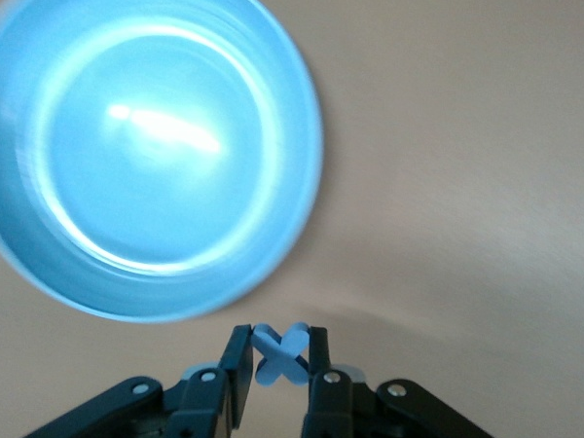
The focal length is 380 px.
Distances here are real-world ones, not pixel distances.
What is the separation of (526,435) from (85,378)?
28.0 centimetres

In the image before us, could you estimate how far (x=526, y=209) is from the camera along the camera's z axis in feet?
0.72

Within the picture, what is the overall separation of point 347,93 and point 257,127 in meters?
0.06

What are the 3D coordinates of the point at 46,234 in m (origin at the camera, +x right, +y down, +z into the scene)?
(-0.143, 0.009, 0.223)

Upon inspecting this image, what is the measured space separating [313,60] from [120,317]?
0.18 m

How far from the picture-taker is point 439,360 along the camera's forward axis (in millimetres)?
228

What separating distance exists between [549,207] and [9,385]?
1.162 ft

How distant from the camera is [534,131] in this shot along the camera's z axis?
0.21 metres

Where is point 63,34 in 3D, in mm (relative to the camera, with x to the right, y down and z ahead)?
(-128, -104, 214)

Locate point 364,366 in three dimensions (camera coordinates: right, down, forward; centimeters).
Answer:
(4.5, 9.1, 23.1)

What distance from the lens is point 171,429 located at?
3.44 inches

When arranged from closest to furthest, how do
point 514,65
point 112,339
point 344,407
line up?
point 344,407, point 514,65, point 112,339

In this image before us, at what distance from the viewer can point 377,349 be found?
230mm

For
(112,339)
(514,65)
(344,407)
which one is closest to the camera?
(344,407)

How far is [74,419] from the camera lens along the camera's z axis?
98mm

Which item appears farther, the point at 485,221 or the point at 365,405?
the point at 485,221

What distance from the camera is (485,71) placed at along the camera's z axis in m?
0.21

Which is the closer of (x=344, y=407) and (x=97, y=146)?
(x=344, y=407)

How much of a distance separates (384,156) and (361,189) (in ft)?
0.08

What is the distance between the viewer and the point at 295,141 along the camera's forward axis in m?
0.21

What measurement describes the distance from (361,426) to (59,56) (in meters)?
0.24

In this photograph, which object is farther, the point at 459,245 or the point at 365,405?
the point at 459,245

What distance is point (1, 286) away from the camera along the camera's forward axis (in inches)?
9.49
